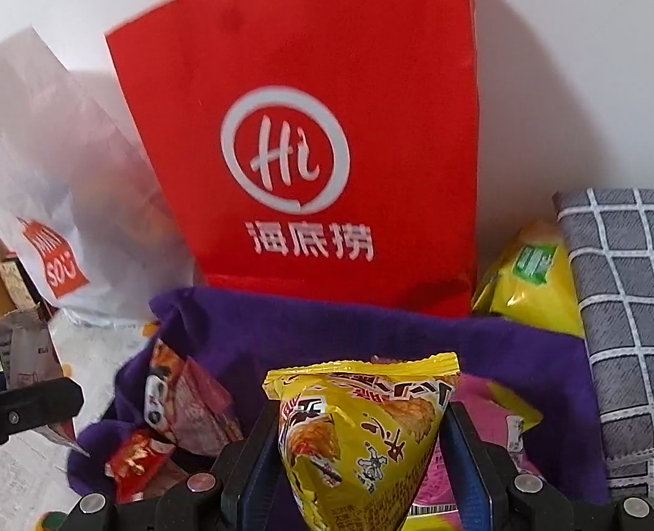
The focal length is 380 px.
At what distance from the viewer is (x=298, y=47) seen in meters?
0.176

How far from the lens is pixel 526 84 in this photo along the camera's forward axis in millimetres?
247

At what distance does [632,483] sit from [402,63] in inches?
10.28

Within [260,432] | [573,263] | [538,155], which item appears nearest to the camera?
[260,432]

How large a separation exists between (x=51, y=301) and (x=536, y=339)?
492 millimetres

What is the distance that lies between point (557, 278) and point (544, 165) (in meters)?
0.107

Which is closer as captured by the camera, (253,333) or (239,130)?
(239,130)

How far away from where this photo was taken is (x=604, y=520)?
0.051 metres

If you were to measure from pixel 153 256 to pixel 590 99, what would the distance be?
398 millimetres

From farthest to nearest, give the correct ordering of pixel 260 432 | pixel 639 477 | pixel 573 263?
1. pixel 573 263
2. pixel 639 477
3. pixel 260 432

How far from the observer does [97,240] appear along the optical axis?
0.937 ft

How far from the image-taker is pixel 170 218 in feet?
1.087

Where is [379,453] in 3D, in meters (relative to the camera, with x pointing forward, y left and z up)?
(0.083, -0.012, -0.045)

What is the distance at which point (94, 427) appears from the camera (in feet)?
0.750

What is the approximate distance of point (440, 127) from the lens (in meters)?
0.184

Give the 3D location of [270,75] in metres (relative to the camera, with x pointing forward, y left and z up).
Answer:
(0.191, 0.033, 0.106)

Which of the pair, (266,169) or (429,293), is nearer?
(266,169)

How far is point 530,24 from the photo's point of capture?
0.216 m

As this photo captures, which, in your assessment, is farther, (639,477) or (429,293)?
(429,293)

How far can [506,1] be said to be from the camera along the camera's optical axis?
0.212 m

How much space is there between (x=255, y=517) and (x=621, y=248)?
0.287 meters

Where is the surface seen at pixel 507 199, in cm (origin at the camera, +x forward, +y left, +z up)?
(30.9, -15.9, 6.3)
